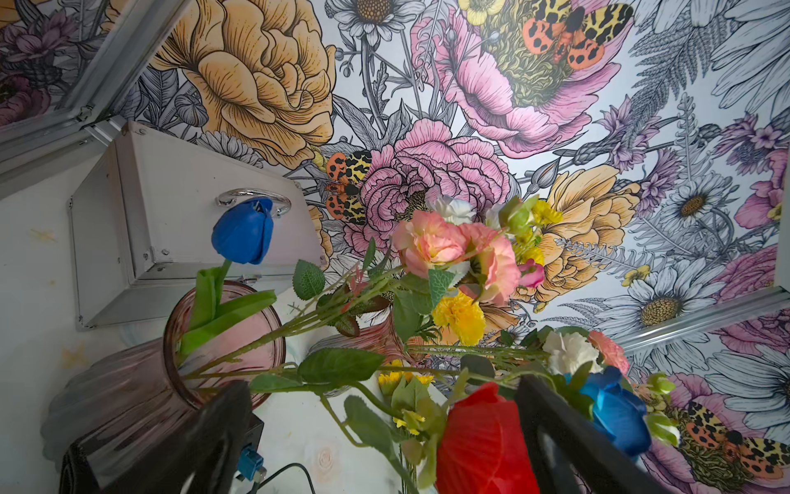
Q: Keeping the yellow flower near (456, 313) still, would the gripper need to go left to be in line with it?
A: No
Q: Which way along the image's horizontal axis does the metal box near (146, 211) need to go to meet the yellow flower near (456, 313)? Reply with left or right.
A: right
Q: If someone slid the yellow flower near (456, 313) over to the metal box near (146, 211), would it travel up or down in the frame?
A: up
